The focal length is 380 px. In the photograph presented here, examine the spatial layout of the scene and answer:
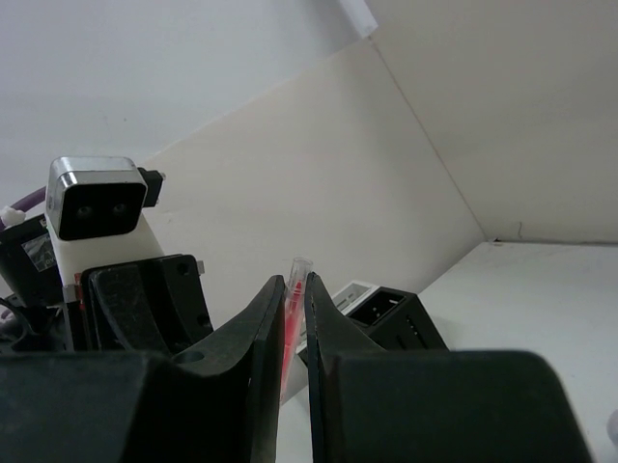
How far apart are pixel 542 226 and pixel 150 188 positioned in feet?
2.583

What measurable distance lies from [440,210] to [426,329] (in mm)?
410

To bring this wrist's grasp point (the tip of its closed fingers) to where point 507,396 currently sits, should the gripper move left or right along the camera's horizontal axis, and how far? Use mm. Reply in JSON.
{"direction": "right", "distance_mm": 21}

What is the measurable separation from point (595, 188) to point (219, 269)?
68.8 centimetres

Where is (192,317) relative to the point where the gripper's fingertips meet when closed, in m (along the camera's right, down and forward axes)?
(-0.060, 0.027, 0.061)

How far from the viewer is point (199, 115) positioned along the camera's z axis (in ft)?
2.533

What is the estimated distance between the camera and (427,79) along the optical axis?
0.807m

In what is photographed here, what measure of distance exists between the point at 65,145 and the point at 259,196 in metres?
0.372

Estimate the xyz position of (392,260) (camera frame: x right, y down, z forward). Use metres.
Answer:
(0.186, 0.061, 0.872)

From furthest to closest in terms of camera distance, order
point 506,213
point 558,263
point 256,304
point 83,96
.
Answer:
point 506,213 > point 83,96 > point 558,263 > point 256,304

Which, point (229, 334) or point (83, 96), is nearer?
point (229, 334)

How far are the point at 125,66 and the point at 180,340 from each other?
715mm

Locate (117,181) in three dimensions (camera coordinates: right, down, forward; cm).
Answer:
(-10.0, -2.7, 19.6)

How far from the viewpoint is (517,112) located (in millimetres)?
672

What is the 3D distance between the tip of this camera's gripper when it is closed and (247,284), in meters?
0.649

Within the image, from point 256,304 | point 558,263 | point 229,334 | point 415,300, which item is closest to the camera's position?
point 229,334

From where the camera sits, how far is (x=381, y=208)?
0.871 metres

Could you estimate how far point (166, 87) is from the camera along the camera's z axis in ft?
2.476

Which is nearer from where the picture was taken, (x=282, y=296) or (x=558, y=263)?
(x=282, y=296)

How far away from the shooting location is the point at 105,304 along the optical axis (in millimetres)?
186

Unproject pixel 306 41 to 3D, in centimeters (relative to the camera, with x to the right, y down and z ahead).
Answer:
(-1.0, -42.6, 84.0)

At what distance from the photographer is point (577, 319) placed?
530mm

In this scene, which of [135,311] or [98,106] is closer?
[135,311]

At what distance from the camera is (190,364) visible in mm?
67

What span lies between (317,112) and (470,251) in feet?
1.640

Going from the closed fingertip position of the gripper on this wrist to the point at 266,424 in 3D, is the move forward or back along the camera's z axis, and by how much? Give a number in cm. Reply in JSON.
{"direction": "back", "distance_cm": 7.9}

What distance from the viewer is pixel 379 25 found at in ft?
2.737
